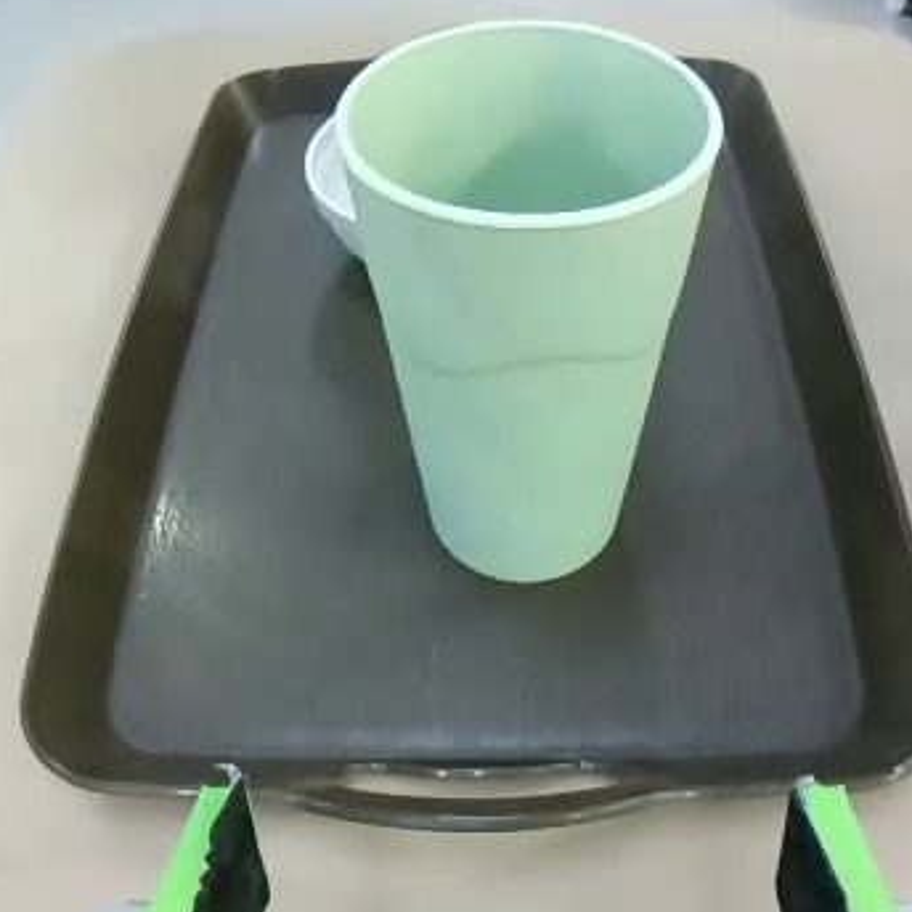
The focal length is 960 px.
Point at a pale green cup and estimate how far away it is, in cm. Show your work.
Location: (528, 163)
Edge pixels: (364, 253), (663, 335)
Size in the image = sqrt((663 - 364)^2 + (335 - 253)^2) = 310 px
True size ≈ 7.4 cm
Distance = focal length * true size / size in the image = 960 * 7.4 / 310 = 22.9 cm
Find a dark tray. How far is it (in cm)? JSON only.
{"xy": [258, 603], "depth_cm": 31.3}
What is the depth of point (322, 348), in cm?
37.4
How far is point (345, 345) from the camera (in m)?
0.38
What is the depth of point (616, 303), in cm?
20.6
